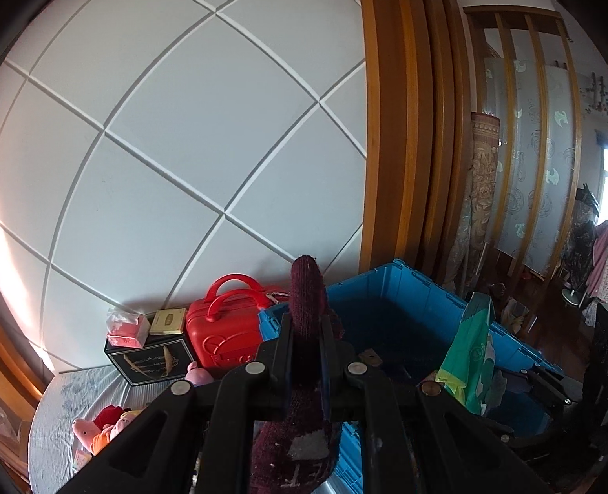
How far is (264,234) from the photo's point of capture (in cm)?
72.1

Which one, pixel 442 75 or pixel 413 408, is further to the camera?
pixel 442 75

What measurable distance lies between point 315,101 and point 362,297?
22.75 inches

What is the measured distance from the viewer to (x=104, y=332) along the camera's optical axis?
1.874ft

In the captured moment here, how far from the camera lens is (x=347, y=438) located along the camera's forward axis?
0.244 m

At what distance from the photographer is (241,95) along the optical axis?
0.530 metres

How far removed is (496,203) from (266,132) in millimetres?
1272

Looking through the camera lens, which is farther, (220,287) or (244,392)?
(220,287)

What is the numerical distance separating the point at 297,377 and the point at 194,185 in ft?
1.964

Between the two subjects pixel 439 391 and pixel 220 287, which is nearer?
pixel 439 391

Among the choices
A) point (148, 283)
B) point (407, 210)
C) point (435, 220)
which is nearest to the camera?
point (148, 283)

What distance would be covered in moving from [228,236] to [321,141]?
1.299 feet

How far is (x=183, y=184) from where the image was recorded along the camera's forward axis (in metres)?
0.561

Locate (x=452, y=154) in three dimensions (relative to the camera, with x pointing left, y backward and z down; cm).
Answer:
(-55.0, -73.1, -35.5)

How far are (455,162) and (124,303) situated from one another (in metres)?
1.272

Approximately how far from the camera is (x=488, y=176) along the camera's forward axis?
0.875 meters

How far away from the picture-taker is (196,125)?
1.691 ft

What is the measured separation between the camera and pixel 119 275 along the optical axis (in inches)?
21.80

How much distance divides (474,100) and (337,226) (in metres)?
1.150

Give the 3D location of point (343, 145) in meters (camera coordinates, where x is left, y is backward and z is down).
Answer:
(-0.125, -0.714, -0.324)

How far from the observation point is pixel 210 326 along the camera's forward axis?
0.541 m

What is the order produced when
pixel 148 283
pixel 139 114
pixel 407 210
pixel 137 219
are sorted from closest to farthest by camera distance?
pixel 139 114 < pixel 137 219 < pixel 148 283 < pixel 407 210

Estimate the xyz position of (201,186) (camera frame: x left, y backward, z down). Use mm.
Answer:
(270, -585, -162)
